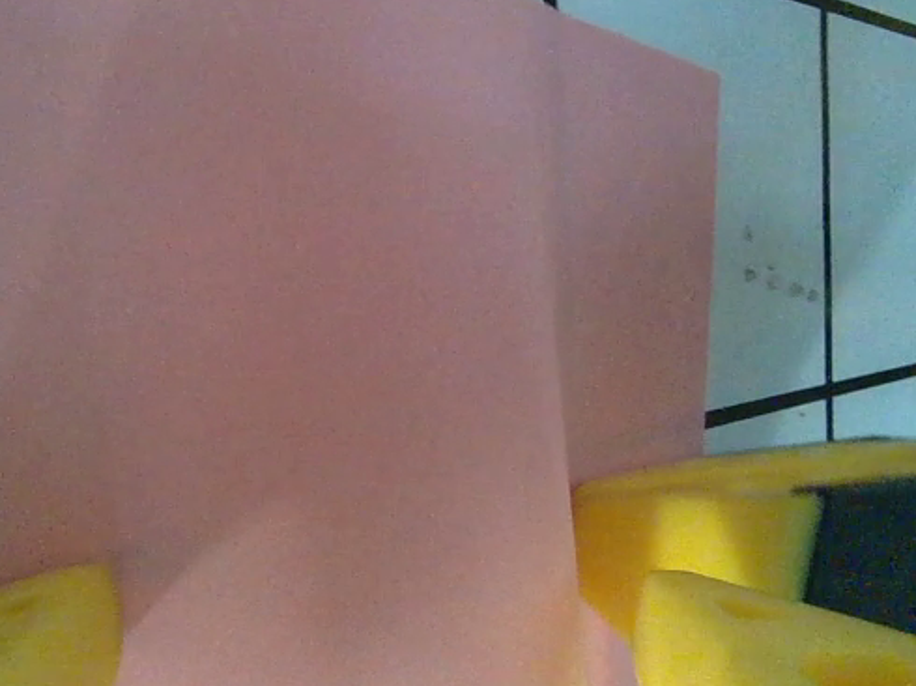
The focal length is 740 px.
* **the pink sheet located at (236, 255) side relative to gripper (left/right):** left
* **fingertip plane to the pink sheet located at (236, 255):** 0.029 m
